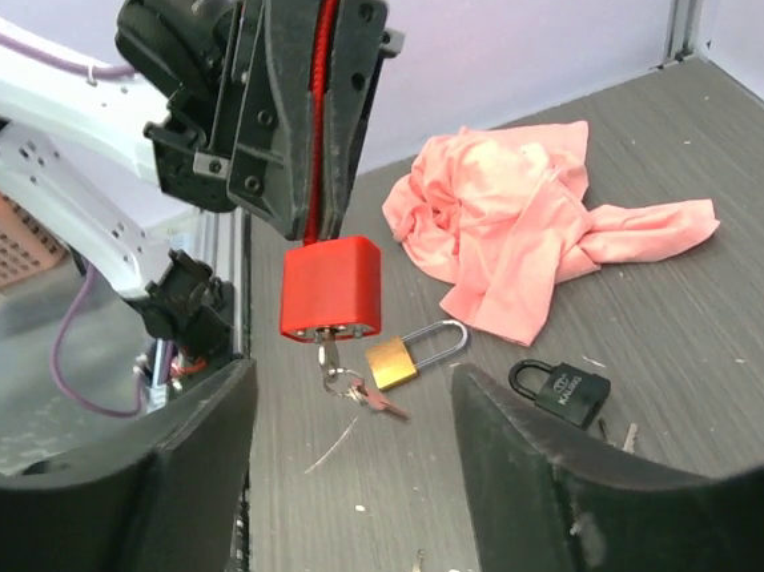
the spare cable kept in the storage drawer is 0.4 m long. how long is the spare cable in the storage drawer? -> the spare cable in the drawer is 0.4 m long.
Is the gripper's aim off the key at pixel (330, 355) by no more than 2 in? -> yes
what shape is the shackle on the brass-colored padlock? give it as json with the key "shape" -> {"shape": "long u-shape"}
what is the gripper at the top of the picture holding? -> a red padlock
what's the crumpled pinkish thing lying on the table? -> a piece of cloth
